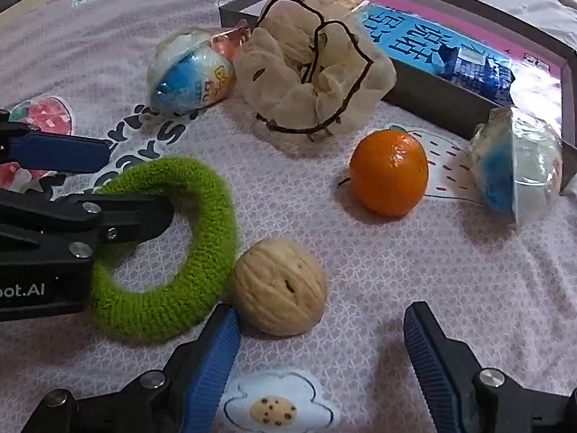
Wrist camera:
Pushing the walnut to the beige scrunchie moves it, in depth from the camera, farther
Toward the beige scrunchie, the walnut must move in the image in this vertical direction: up.
